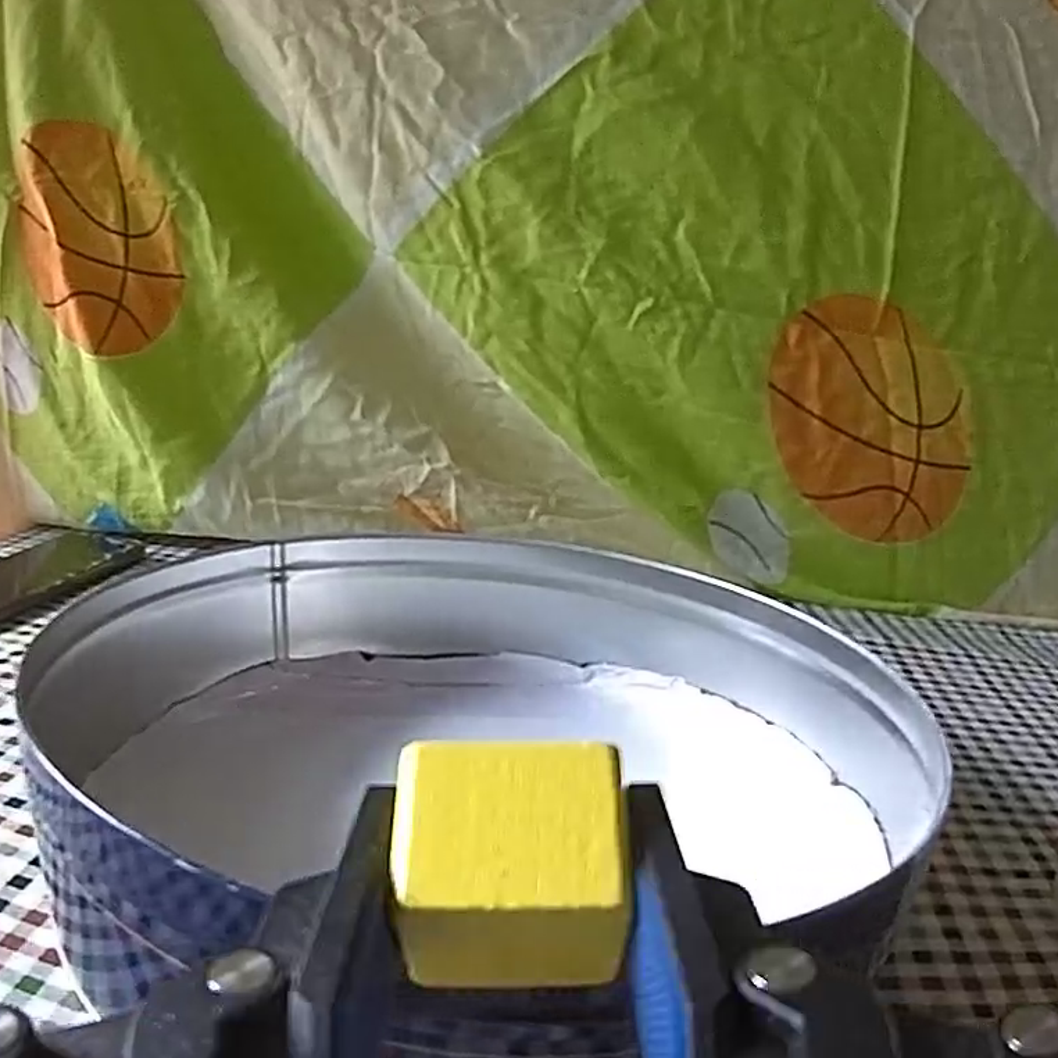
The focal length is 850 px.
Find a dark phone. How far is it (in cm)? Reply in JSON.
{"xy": [60, 565], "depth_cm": 46.1}
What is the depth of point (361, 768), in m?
0.292
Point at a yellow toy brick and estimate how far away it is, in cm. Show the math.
Location: (507, 853)
Edges: (390, 865), (629, 865)
Size in the image = 629 - 390 = 239 px
True size ≈ 2.9 cm
Depth = focal length · true size / size in the image = 850 · 2.9 / 239 = 10.3 cm
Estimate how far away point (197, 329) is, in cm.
50.4
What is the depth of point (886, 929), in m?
0.156
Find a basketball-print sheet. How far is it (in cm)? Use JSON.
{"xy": [654, 102], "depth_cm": 43.9}
